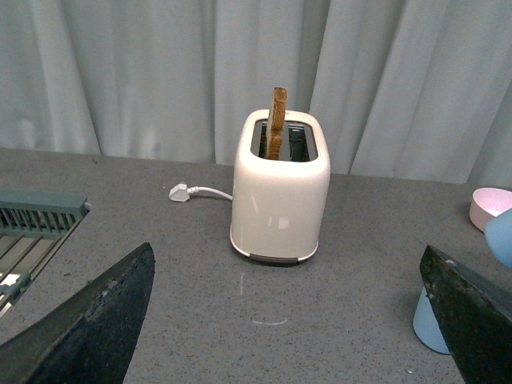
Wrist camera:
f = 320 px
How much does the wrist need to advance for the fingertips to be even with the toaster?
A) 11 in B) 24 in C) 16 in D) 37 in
A
